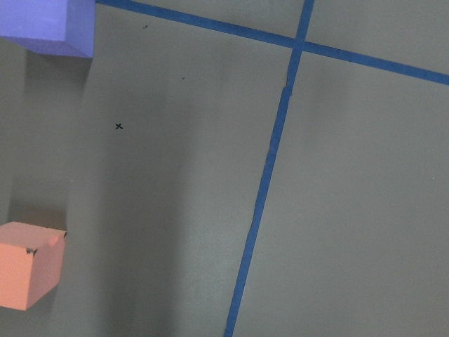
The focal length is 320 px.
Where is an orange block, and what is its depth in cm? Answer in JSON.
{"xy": [31, 249], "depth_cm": 29.6}
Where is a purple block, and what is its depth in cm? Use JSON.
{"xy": [53, 27], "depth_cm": 27.8}
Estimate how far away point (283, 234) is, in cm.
35.7
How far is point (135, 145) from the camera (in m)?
0.35
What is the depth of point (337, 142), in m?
0.35
